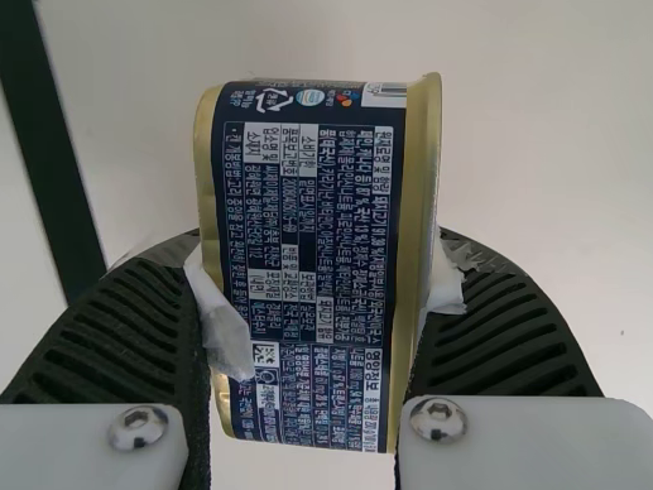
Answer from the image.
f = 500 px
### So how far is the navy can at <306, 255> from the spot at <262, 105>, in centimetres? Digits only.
3.0

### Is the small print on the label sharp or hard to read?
Hard to read

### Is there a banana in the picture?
No, there isn't.

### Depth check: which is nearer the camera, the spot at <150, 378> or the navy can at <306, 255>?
spot at <150, 378>

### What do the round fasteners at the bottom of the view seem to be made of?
They seem to be made of shiny metal.

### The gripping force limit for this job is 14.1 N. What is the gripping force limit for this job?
14.1 N

